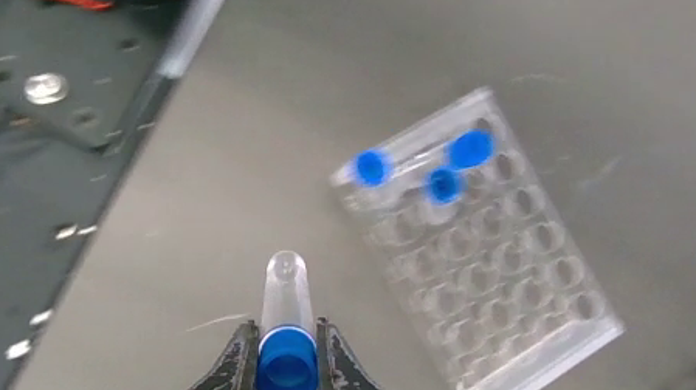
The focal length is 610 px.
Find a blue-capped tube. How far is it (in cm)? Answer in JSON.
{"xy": [287, 379], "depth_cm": 12.0}
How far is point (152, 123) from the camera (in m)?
0.287
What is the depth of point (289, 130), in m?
0.298
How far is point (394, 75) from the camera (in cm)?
30.8
